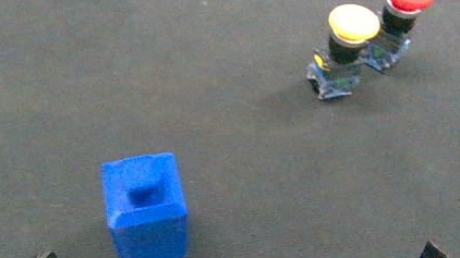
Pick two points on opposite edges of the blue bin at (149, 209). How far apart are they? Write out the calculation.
Real size ≈ 4.4 cm
Opposite edges: (107, 218), (184, 202)
Size in pixels = √((184 - 107)² + (218 - 202)²) = 79 px
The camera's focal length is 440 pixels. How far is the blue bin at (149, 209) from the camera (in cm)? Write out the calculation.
Depth = focal length × real size / size in pixels = 440 × 4.4 / 79 = 24.5 cm
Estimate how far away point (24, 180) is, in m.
0.343
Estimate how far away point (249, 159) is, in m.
0.357
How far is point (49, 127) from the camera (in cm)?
37.5
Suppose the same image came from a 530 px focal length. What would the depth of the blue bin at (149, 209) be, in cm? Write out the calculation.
Depth = focal length × real size / size in pixels = 530 × 4.4 / 79 = 29.5 cm
